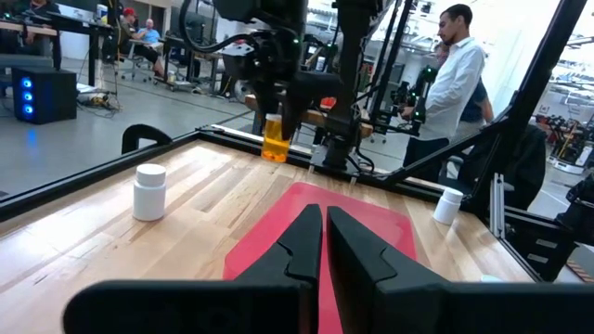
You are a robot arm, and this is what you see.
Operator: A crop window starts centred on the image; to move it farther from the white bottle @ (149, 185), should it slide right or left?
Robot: right
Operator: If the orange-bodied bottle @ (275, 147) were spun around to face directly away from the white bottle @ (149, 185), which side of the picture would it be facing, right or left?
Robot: right
